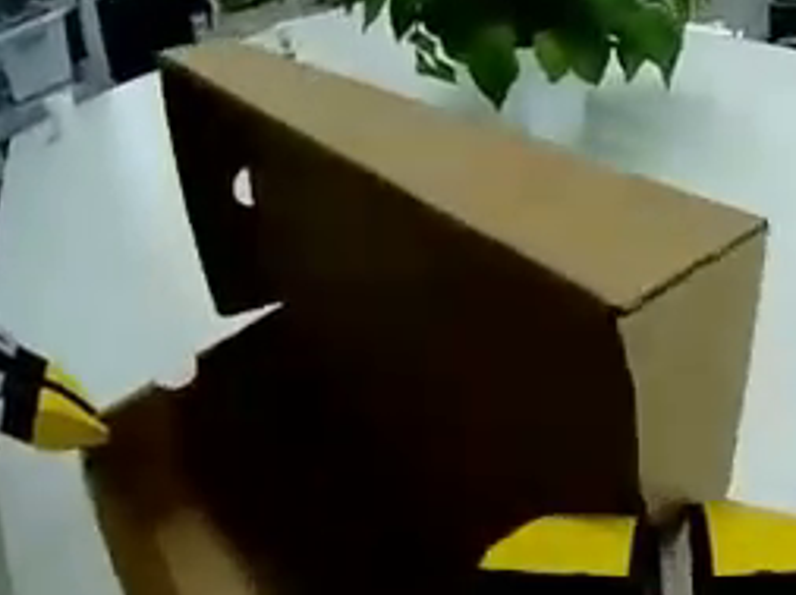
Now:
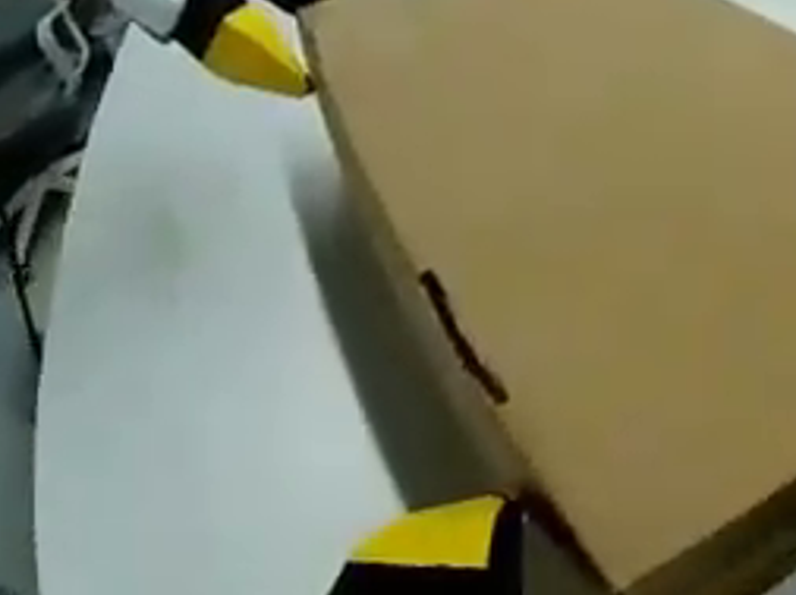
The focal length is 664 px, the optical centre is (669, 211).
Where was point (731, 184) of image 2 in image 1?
hidden
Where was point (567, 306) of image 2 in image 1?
out of view
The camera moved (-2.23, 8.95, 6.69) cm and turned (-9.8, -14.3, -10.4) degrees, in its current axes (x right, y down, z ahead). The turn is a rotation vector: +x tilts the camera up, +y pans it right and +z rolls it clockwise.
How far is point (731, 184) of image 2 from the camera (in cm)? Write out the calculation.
Match in image 1: hidden, so can't triangulate
Depth ≈ 15.7 cm
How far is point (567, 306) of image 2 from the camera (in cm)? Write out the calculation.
Match in image 1: out of view, so can't triangulate
Depth ≈ 12.6 cm
